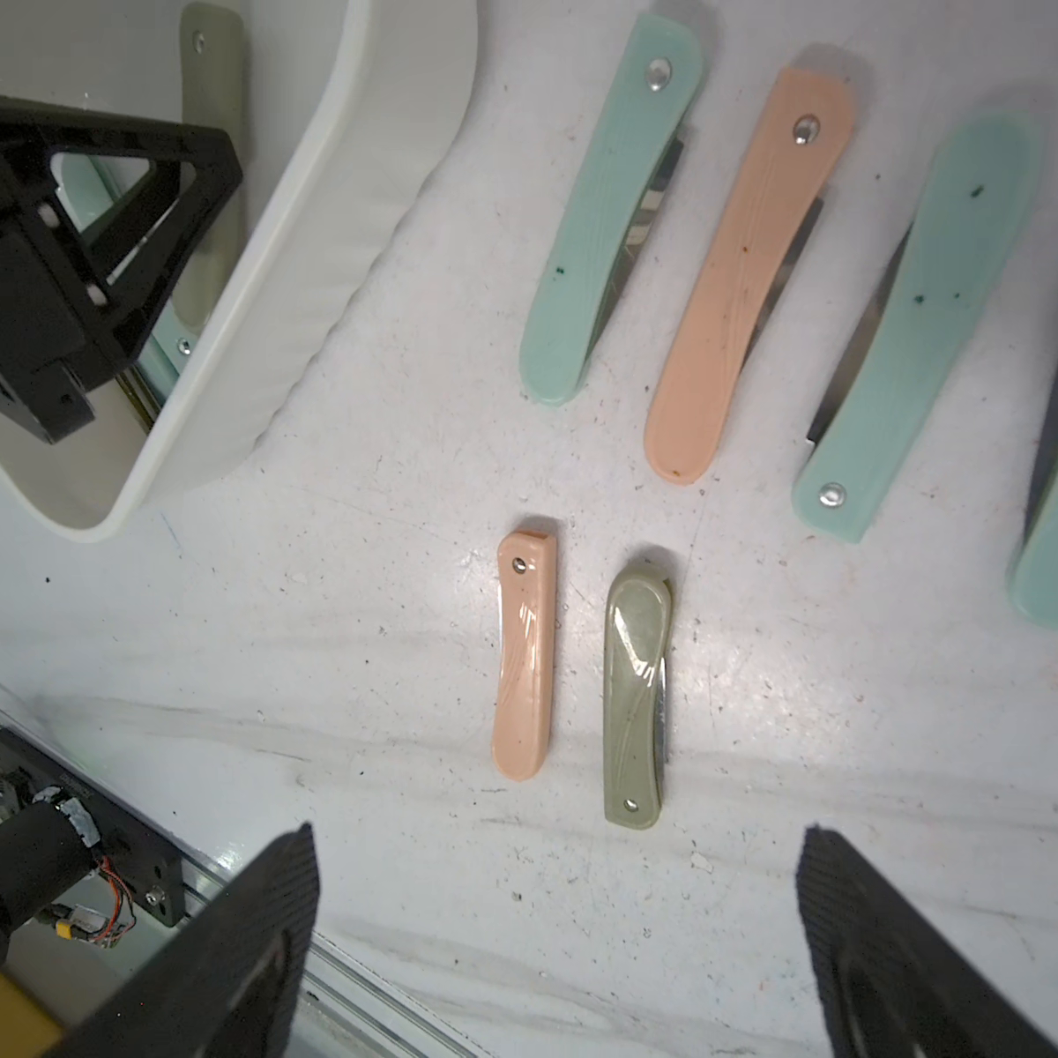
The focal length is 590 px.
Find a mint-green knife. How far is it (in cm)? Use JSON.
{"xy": [634, 148], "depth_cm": 15.9}
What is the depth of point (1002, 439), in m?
0.150
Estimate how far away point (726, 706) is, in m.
0.203
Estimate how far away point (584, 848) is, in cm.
24.9
